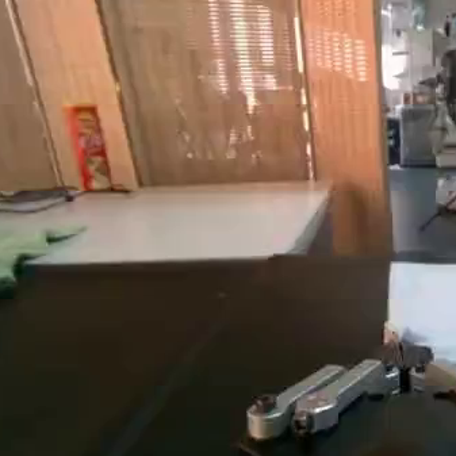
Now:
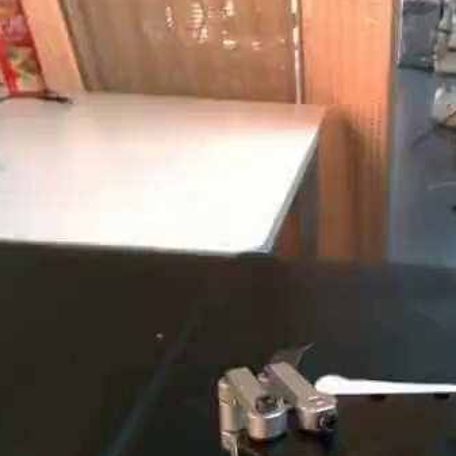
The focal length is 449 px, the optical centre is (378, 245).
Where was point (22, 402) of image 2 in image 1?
[136, 330]
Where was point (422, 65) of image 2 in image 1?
[425, 163]
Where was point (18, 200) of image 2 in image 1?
[107, 246]
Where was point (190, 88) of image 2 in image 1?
[222, 180]
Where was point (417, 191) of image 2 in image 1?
hidden
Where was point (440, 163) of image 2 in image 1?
[448, 242]
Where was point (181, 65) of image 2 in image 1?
[216, 163]
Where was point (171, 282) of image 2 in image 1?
[225, 274]
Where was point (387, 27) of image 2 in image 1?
[376, 109]
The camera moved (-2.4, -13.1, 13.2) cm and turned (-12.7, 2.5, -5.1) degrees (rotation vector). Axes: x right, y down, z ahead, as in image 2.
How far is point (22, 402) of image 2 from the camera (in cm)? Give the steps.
Same point in image 1: (136, 330)
Lens distortion: small
Corrected for the turn = (136, 330) rotated by (12.7, -2.5, 5.1) degrees = (111, 208)
Disparity in y = 208 - 402 = -194 px
Pixels from centre = 208 - 245 = -37 px
Depth = (focal length * move down - pixels from centre * move ahead) / disparity = (449 * (-13.1) - (-37) * 13.2) / (-194) = (-5881.9 - (-488.4)) / (-194) = -5393.5 / (-194) = 27.8 cm
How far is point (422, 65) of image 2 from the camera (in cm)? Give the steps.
Same point in image 1: (425, 163)
Lens distortion: small
Corrected for the turn = (425, 163) rotated by (12.7, -2.5, 5.1) degrees = (420, 59)
Disparity in y = 59 - 65 = -6 px, too small to triangulate
Depth: about 583.5 cm
